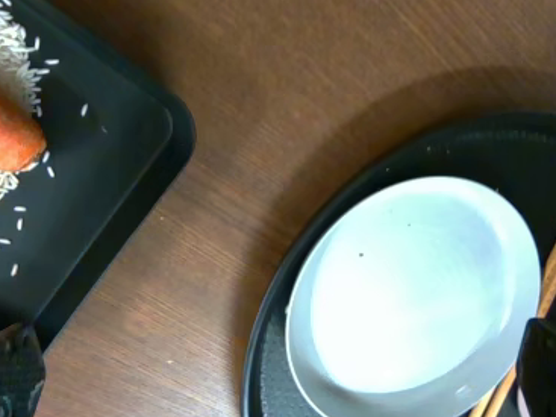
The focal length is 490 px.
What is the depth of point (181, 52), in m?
0.275
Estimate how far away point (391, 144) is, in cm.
32.0
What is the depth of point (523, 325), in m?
0.357
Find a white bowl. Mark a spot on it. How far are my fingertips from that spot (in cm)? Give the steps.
Where the fingertips would meet: pixel (279, 348), depth ≈ 9.5 cm
White bowl: pixel (415, 296), depth ≈ 34.4 cm
Forward = object depth - fingertip depth = 34.4 - 9.5 = 24.9 cm
Right of the fingertips ≈ 9.3 cm
Down from the fingertips ≈ 5.1 cm
Straight-line distance = √(forward² + right² + down²) = √(24.9² + 9.3² + 5.1²) = 27.1 cm
